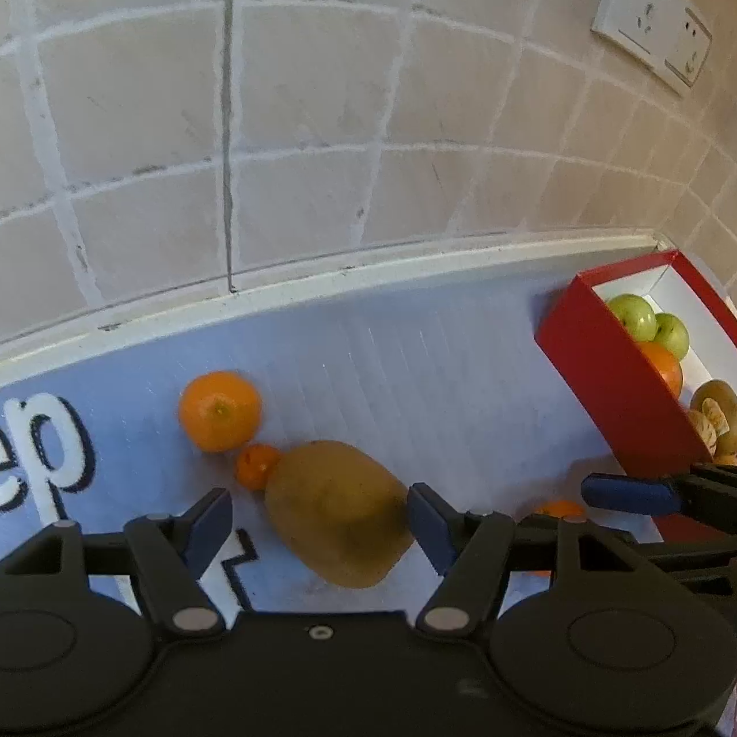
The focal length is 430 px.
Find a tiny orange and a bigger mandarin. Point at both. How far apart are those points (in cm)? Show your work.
Tiny orange: at (257, 465), depth ≈ 19.3 cm
Bigger mandarin: at (219, 410), depth ≈ 19.3 cm
Difference across the image ≈ 3.0 cm
Depth difference = 19.3 - 19.3 = 0.0 cm
Total distance = sqrt(difference across the image^2 + depth difference^2) = sqrt(3.0^2 + 0.0^2) = 3.0 cm
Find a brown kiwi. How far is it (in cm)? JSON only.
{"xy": [339, 513], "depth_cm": 13.1}
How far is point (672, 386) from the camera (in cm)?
22.2
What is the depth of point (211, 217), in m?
0.191
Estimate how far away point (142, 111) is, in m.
0.132
